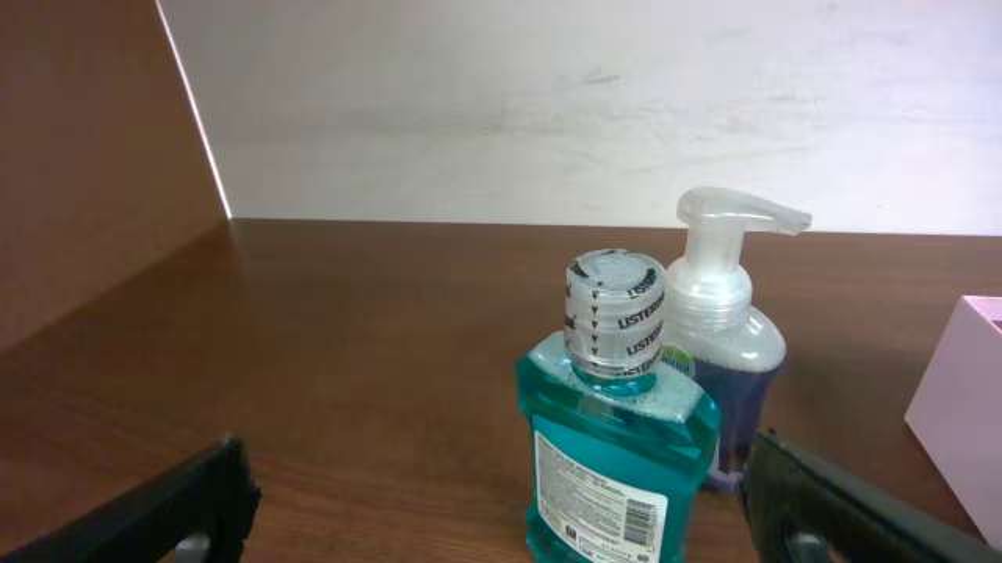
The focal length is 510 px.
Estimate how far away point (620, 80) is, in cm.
53.5
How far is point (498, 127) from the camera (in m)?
0.587
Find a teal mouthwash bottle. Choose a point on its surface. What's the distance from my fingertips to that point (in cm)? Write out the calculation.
Where the fingertips would meet: at (497, 462), depth ≈ 9.5 cm
Teal mouthwash bottle: at (623, 416), depth ≈ 16.6 cm
Ahead = object depth - fingertip depth = 16.6 - 9.5 = 7.1 cm
Right of the fingertips ≈ 4.1 cm
Down from the fingertips ≈ 1.0 cm
Straight-line distance = sqrt(ahead^2 + right^2 + down^2) = sqrt(7.1^2 + 4.1^2 + 1.0^2) = 8.3 cm
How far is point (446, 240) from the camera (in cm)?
61.5
